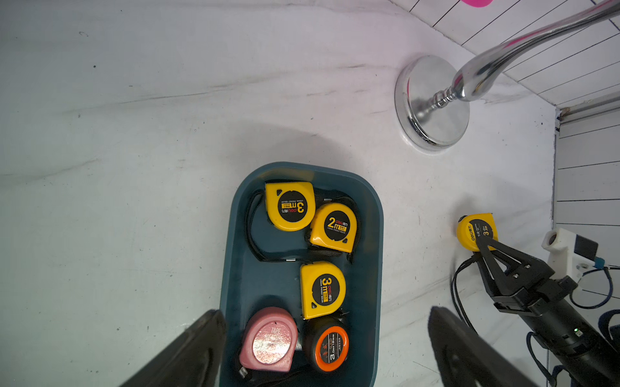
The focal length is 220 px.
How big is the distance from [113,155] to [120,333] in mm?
164

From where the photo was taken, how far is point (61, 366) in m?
0.196

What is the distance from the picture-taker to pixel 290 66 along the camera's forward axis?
28.7 cm

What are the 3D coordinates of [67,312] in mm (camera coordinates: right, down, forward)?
(-231, 101, 199)

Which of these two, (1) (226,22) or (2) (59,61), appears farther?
(1) (226,22)

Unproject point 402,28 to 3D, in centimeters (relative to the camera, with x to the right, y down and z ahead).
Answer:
(13.9, -25.7, 36.2)

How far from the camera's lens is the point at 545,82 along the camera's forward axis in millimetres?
479

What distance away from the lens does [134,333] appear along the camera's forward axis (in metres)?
0.215

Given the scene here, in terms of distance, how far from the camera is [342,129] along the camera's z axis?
1.021 feet

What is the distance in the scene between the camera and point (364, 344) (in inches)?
9.79

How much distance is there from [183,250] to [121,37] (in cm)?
21.6

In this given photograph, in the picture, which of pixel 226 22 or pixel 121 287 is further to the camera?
pixel 226 22

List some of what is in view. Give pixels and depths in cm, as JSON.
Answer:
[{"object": "storage box", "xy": [269, 278], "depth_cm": 26.3}, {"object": "yellow tape measure", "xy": [474, 231], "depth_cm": 35.3}]

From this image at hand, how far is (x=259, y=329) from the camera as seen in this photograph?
0.766ft

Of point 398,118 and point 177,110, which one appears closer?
point 177,110

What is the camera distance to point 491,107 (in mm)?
437

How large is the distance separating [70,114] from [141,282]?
0.166 meters

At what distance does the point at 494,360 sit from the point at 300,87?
11.81 inches
